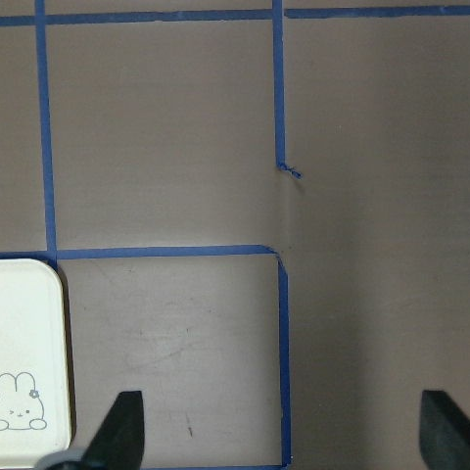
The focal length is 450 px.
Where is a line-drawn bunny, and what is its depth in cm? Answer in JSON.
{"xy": [19, 408], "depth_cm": 48.2}
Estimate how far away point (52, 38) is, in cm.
46.1
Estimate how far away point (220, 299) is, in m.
0.48
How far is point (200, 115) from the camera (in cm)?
46.6
